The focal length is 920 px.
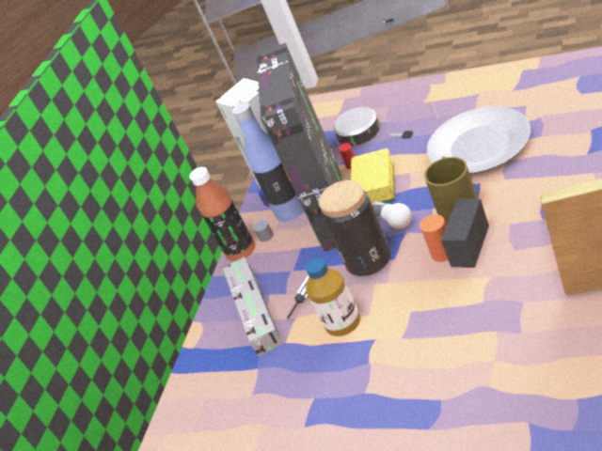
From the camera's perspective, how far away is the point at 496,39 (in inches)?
122.90

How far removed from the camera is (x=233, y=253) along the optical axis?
5.200 ft

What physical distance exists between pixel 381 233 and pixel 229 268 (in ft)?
0.897

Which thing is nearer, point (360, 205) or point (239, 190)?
point (360, 205)

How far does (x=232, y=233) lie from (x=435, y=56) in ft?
5.977

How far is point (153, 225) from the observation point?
197.2 cm

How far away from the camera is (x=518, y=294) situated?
130.9 cm

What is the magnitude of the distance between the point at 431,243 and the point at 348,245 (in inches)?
4.94

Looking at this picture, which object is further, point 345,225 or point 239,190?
point 239,190

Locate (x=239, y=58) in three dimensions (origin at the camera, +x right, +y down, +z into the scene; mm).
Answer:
(-247, -670, 3684)

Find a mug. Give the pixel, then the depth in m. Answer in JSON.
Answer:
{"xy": [451, 190], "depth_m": 1.413}

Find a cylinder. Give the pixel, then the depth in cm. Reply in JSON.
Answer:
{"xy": [262, 230], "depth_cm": 159.4}

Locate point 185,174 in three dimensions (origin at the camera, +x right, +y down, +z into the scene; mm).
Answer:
(-265, -118, 2112)

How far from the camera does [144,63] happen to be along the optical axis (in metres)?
3.990

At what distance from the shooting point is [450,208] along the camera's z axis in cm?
143.7

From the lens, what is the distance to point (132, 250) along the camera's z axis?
74.43 inches

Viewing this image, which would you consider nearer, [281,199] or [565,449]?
[565,449]

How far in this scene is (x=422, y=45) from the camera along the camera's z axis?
326.6 cm

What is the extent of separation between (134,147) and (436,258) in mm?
794
